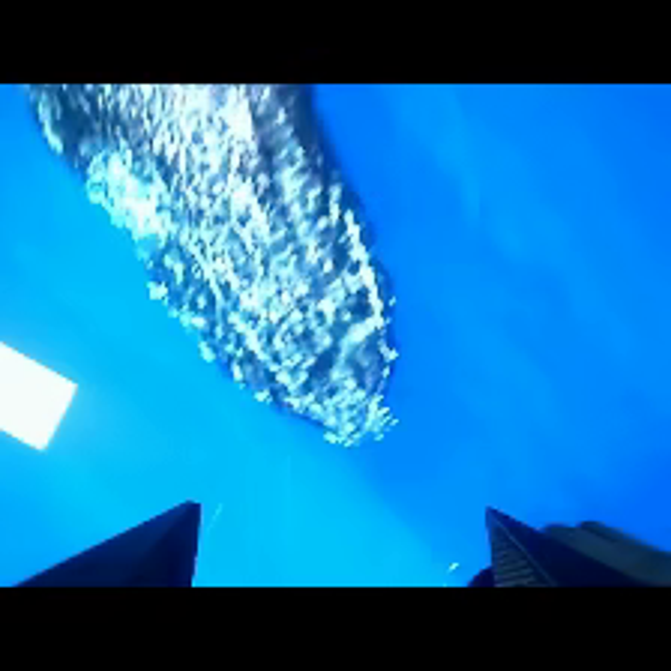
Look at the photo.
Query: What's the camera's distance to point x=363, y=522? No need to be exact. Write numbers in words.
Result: Forty-seven centimetres.
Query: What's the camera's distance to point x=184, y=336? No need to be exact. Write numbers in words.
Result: Forty-four centimetres.
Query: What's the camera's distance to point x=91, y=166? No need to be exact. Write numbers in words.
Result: Forty-three centimetres.
